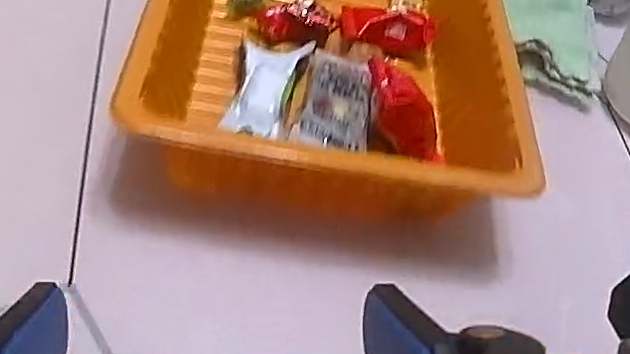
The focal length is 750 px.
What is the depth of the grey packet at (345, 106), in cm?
43.9
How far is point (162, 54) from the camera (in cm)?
39.6
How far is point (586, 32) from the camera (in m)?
0.52
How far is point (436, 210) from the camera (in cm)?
39.3
